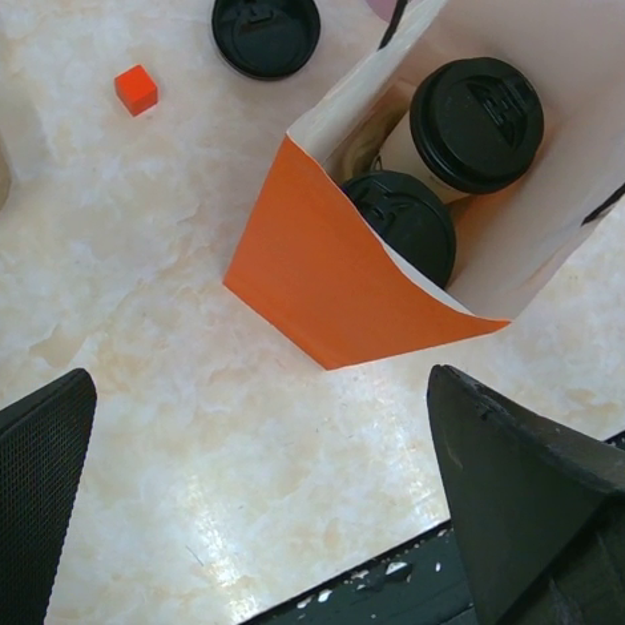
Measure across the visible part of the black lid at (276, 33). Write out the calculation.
True size ~ 9.1 cm
Opposite edges: (213, 33), (319, 33)
Size in pixels = 319 - 213 = 106 px
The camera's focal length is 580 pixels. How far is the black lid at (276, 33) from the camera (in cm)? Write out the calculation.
Distance from the camera = focal length * true size / size in pixels = 580 * 9.1 / 106 = 49.8 cm
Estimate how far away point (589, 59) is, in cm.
32.8
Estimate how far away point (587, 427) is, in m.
0.500
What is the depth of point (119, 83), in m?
0.452
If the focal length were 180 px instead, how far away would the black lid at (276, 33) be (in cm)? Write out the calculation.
Distance from the camera = focal length * true size / size in pixels = 180 * 9.1 / 106 = 15.5 cm
